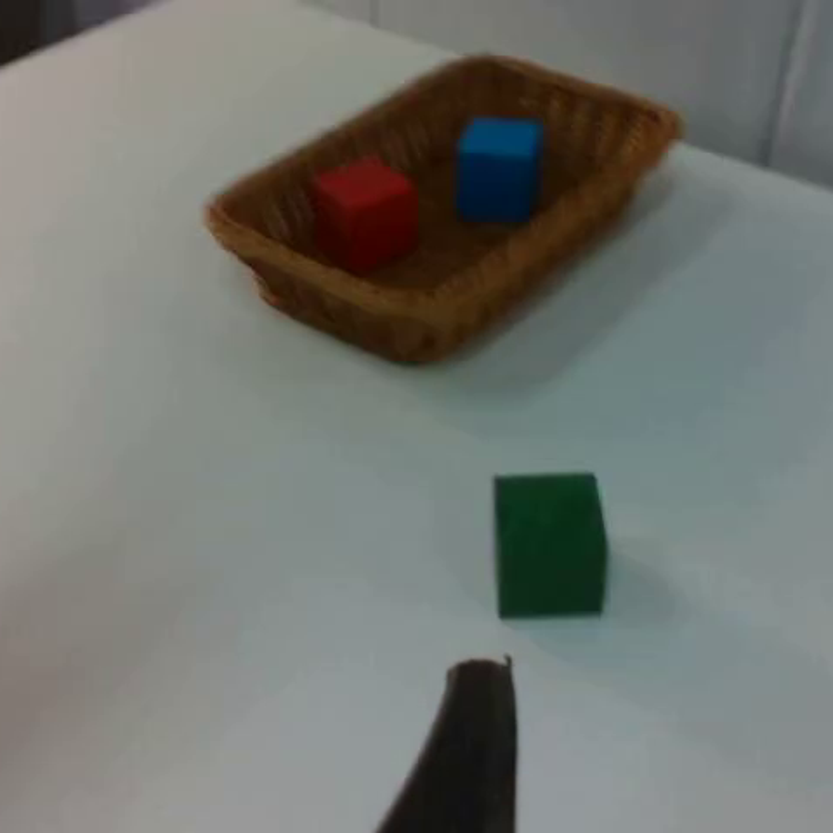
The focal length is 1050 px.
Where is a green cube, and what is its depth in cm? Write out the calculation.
Location: (552, 542)
Edge pixels: (549, 474), (553, 615)
Size in the image = √((553 − 549)² + (615 − 474)²) = 141 px
Physical size ≈ 6.5 cm
Depth = focal length × physical size ÷ size in the image = 1050 × 6.5 ÷ 141 = 48.4 cm
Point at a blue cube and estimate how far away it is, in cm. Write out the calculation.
Location: (498, 148)
Edge pixels: (499, 118), (499, 221)
Size in the image = 221 − 118 = 103 px
Physical size ≈ 6.9 cm
Depth = focal length × physical size ÷ size in the image = 1050 × 6.9 ÷ 103 = 70.3 cm
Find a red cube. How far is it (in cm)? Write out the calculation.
Location: (367, 203)
Edge pixels: (362, 160), (371, 269)
Size in the image = √((371 − 362)² + (269 − 160)²) = 109 px
Physical size ≈ 7.1 cm
Depth = focal length × physical size ÷ size in the image = 1050 × 7.1 ÷ 109 = 68.4 cm
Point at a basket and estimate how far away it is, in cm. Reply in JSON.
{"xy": [413, 311], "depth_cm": 56.8}
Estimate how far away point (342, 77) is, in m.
0.923
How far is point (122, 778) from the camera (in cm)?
44.6
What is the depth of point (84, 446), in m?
0.593
